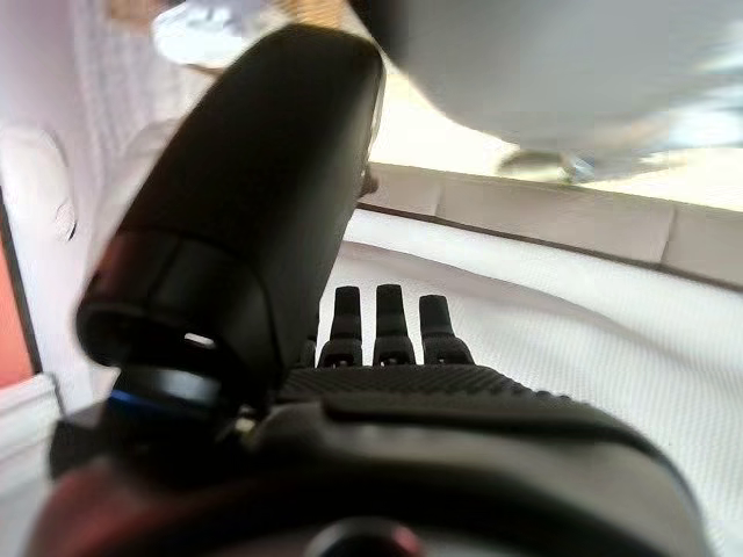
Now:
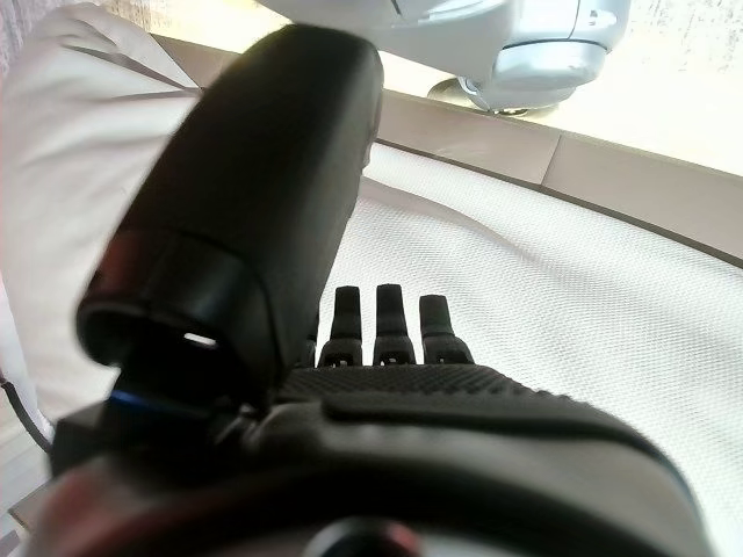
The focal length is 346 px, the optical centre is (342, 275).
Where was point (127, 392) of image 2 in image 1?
on the gripper
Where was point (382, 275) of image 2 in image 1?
hidden
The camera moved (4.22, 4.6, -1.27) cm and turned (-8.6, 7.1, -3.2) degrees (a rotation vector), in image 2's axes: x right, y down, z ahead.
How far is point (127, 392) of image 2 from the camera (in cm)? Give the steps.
Same point in image 1: it moves with the camera, so can't triangulate
Depth ≈ 5.7 cm
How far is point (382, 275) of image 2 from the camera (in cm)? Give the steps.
Same point in image 1: hidden, so can't triangulate
Depth ≈ 34.9 cm
